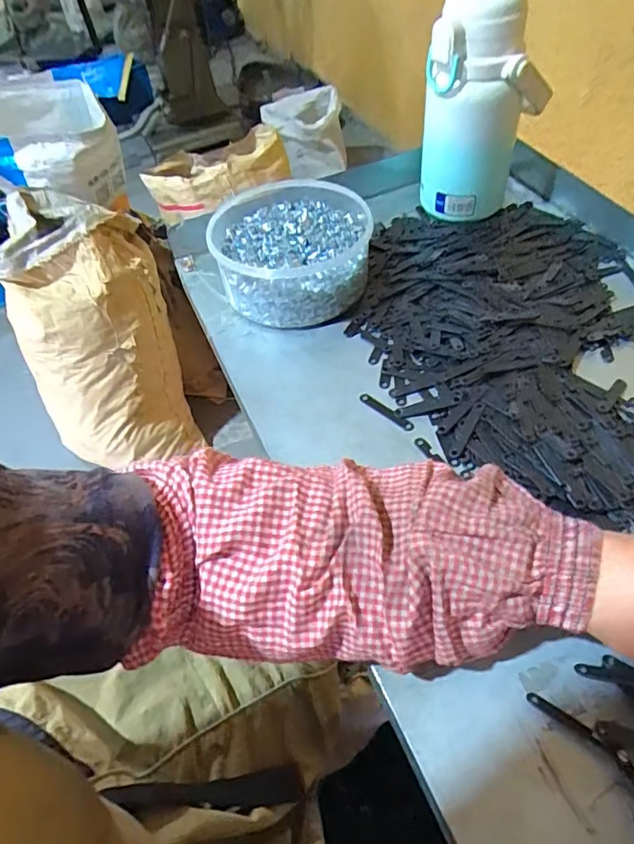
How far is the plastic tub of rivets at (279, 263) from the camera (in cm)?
53.0
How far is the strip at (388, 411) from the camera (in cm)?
43.4
